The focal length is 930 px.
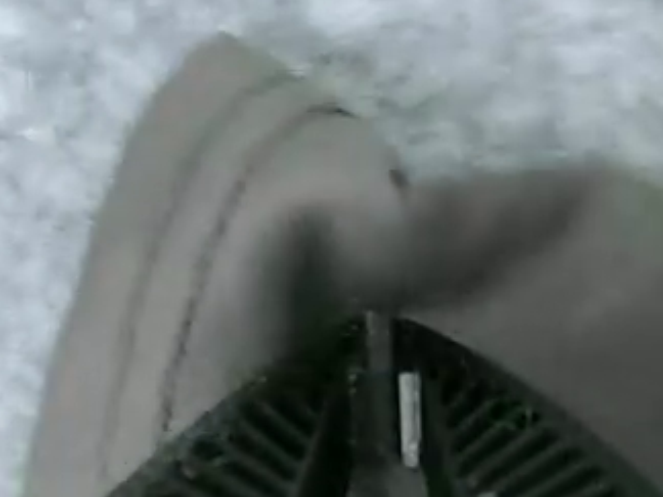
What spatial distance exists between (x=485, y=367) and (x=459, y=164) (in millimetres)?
24

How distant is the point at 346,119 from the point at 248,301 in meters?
0.024

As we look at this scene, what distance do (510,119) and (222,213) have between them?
3.6 cm

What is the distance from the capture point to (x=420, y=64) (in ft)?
0.356

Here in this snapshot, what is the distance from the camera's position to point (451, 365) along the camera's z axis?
4.36 inches

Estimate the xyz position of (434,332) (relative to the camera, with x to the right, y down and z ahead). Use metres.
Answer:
(0.013, 0.010, 0.114)

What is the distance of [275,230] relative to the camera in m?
0.109

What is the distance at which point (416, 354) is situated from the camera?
112 mm

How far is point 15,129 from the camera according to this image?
0.112 m

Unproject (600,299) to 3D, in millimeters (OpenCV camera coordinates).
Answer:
(34, 7, 116)

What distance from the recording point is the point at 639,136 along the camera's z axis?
109mm

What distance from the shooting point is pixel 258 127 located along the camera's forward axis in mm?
108

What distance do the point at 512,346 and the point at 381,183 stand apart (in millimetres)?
28

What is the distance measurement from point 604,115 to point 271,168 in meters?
0.040

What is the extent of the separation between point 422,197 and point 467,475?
0.107ft

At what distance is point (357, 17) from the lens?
10.7 cm

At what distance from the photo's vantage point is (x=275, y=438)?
10.4 cm

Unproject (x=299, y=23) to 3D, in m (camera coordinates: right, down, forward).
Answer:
(-0.004, -0.026, 0.108)
